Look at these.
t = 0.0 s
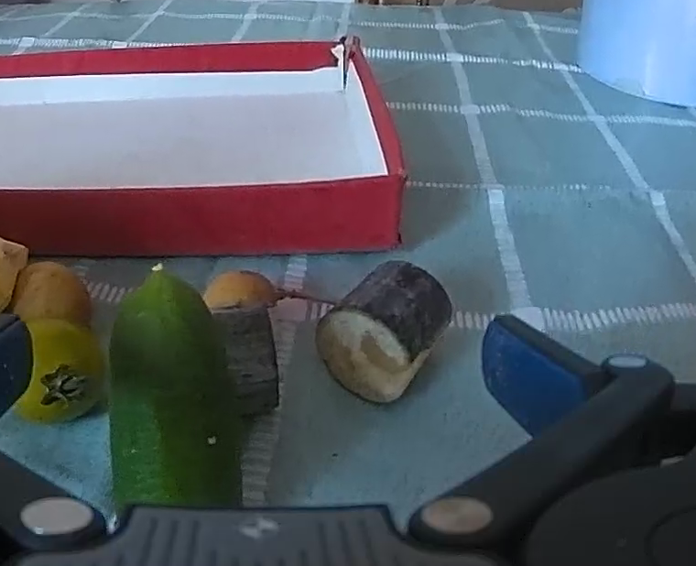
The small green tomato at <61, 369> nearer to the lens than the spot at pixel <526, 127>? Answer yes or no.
yes
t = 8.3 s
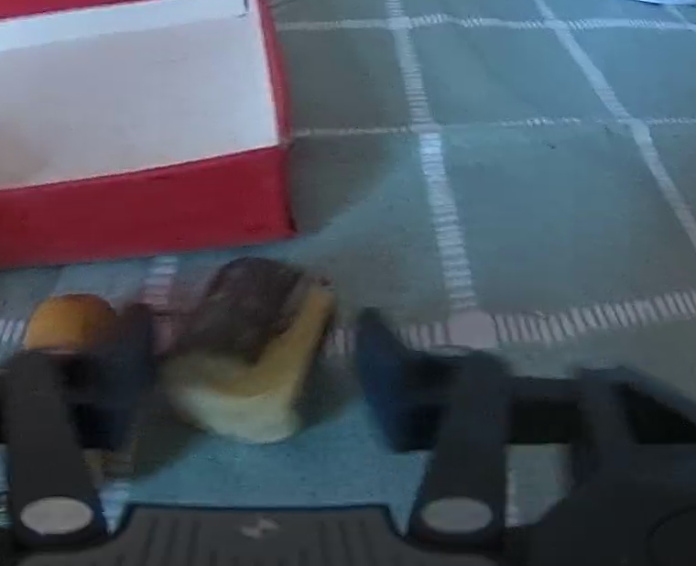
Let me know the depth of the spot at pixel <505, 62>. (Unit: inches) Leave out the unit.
12.1
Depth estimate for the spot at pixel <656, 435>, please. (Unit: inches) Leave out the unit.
3.1
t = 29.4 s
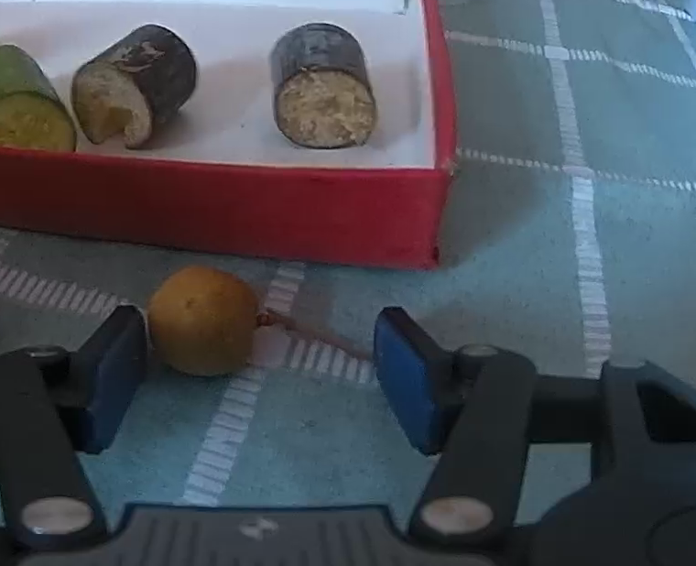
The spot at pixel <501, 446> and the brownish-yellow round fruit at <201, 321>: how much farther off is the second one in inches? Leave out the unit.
3.0
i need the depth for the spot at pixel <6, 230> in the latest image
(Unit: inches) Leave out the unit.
7.7
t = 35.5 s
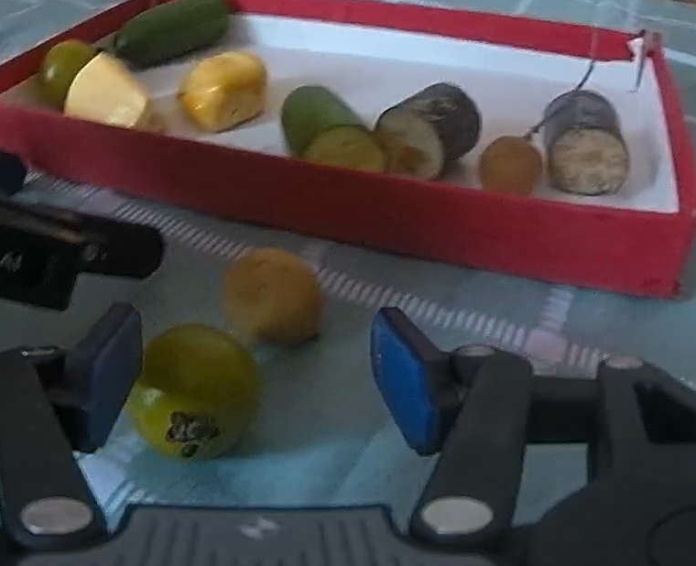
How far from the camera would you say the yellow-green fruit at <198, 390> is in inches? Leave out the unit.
5.5
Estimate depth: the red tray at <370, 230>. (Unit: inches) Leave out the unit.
9.5
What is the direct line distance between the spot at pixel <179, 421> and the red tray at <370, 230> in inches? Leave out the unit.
4.6
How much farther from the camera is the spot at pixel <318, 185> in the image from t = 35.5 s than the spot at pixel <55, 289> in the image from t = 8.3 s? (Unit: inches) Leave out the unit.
1.3
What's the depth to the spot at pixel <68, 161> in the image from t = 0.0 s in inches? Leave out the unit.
13.4
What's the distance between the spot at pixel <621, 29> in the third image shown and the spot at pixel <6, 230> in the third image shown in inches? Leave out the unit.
13.2
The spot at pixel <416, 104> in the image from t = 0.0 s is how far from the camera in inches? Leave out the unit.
17.2
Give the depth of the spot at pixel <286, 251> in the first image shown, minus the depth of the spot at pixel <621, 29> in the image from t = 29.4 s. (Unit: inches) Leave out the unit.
-2.8
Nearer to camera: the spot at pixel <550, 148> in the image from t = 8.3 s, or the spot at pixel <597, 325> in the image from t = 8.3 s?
spot at pixel <597, 325> in the image from t = 8.3 s
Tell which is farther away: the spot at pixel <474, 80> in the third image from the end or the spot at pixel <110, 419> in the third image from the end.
spot at pixel <474, 80> in the third image from the end
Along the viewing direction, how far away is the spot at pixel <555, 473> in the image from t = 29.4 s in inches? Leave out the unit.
5.8
